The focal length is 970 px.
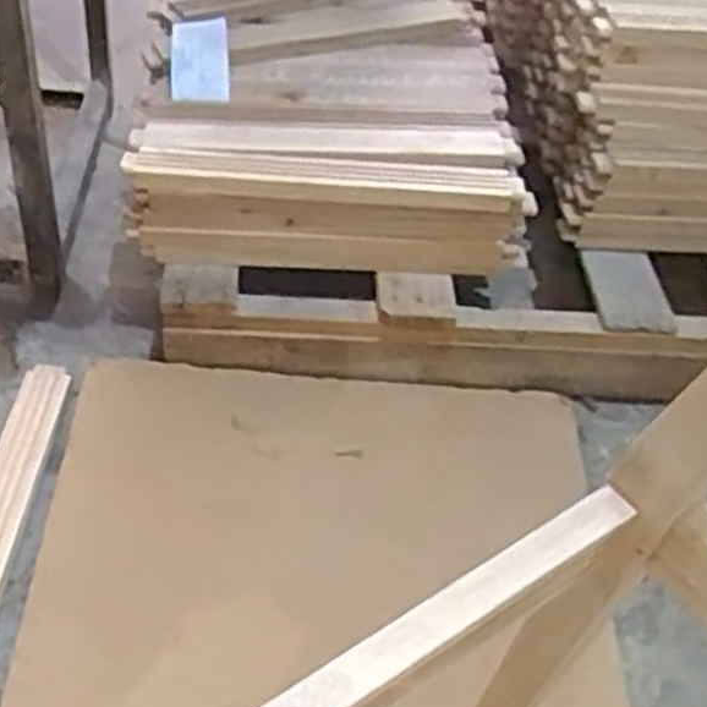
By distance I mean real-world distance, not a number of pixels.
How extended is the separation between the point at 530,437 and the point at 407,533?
8.64 inches

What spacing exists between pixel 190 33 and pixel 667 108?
0.633 meters

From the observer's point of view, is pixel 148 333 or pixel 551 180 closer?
pixel 148 333

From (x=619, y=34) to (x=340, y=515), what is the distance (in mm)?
692

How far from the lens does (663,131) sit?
125.8 cm

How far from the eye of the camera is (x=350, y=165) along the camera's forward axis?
3.868 ft

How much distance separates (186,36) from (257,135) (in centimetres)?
24.7

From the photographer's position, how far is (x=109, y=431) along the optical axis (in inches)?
45.13

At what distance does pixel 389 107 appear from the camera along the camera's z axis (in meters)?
1.290

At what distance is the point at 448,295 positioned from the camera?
1.239 meters

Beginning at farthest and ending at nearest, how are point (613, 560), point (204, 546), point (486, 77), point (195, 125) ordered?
point (486, 77) → point (195, 125) → point (204, 546) → point (613, 560)

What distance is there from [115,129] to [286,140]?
2.027 ft

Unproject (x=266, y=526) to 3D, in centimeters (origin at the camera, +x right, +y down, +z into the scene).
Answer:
(-10.0, 19.6, 107.9)

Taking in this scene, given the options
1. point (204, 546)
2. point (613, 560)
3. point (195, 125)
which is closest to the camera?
point (613, 560)

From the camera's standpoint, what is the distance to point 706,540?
560mm

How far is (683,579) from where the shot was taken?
1.875 feet

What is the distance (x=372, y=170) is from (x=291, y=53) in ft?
1.101

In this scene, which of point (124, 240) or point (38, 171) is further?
point (124, 240)

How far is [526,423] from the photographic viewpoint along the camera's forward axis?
1.204 meters

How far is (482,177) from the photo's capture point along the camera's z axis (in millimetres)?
1178

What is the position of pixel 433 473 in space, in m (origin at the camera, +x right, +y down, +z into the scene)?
(0.093, 0.143, 1.140)

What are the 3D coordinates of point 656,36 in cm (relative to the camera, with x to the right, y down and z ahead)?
(37.4, -39.2, 128.1)

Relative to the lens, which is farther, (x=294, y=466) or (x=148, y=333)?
(x=148, y=333)
